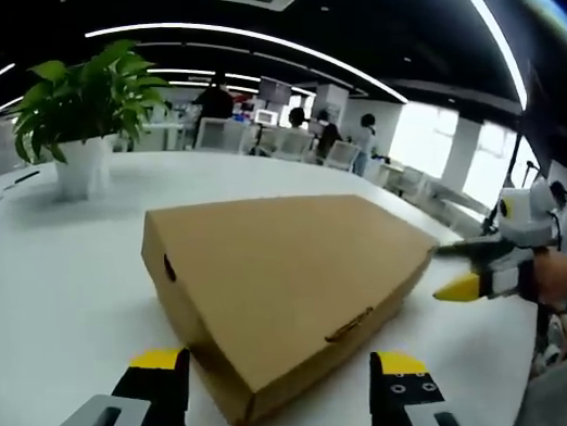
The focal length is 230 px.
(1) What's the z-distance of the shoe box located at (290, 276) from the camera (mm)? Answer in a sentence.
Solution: The shoe box located at (290, 276) lies at roughly 121 mm from the camera.
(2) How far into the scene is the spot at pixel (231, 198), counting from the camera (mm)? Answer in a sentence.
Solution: The spot at pixel (231, 198) sits 488 mm from the camera.
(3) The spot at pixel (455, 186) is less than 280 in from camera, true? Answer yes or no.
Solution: yes
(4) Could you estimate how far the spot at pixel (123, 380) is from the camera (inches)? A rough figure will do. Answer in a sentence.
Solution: The depth of the spot at pixel (123, 380) is 2 in.
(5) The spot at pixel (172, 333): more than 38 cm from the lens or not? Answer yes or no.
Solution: no
